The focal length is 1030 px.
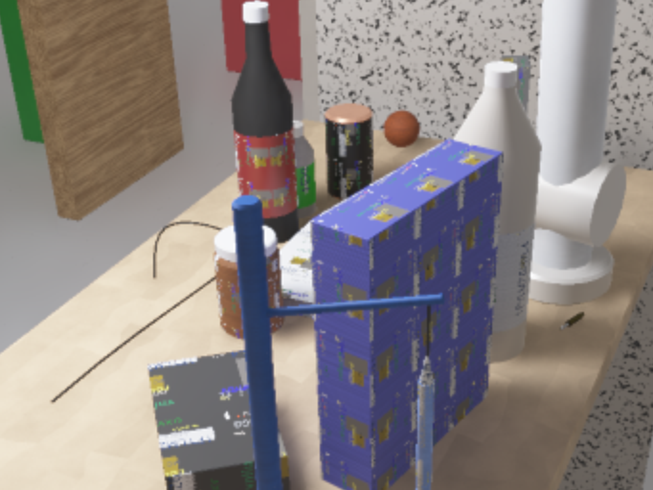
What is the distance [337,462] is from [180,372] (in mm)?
185

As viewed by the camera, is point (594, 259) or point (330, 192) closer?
point (594, 259)

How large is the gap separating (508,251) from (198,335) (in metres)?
0.37

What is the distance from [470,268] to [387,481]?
0.21 metres

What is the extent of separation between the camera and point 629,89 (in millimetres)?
1576

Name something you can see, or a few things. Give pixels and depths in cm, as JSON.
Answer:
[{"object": "bottle", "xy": [265, 129], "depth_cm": 128.1}, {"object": "can", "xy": [349, 150], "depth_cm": 142.7}, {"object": "box", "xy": [207, 441], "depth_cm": 89.7}]

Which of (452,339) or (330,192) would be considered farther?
(330,192)

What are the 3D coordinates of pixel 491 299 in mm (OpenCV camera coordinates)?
(158, 53, 989)

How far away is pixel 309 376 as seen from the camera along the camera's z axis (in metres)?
1.09

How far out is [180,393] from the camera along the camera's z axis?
0.96 m

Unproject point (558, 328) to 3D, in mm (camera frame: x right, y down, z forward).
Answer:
(262, 94, 1158)

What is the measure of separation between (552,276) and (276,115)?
386mm

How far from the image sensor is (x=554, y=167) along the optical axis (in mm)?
1149

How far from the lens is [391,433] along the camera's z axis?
90.1 centimetres

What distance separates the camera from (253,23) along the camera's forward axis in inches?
49.02

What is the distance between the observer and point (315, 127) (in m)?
1.72

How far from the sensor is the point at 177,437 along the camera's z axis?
2.962 ft
